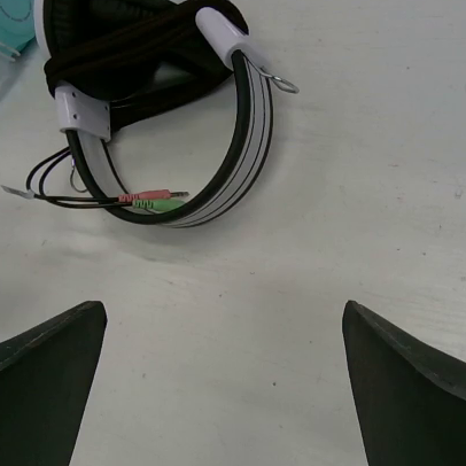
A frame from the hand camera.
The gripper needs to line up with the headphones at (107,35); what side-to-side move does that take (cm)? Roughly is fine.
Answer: left: 8 centimetres
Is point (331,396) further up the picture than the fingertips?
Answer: no
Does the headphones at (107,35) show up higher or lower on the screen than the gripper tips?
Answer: higher
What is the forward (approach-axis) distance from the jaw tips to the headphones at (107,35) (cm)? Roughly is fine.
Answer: around 20 centimetres
